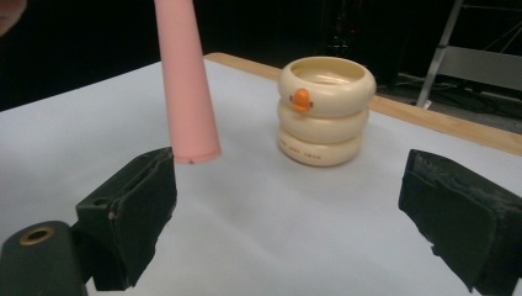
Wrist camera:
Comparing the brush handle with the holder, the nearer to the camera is the brush handle.
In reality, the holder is 10 cm wide.
